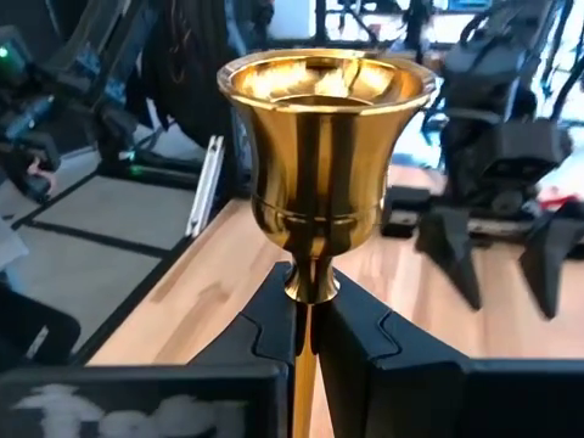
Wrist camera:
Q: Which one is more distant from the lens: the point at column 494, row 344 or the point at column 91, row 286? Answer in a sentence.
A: The farther one is the point at column 91, row 286.
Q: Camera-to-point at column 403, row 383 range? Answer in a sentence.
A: I'd say 5.3 cm.
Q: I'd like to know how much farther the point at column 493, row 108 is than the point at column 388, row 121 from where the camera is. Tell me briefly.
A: Looks like 29.8 cm.
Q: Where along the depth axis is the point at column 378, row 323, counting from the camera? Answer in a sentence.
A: The point at column 378, row 323 sits about 7.2 cm away.
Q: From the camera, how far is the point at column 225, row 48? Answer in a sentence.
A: The camera is 51.8 cm from the point at column 225, row 48.
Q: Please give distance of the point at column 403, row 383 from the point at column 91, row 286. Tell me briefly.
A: Somewhere around 189.3 cm.
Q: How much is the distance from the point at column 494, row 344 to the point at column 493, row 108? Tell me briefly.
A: Just about 22.8 cm.
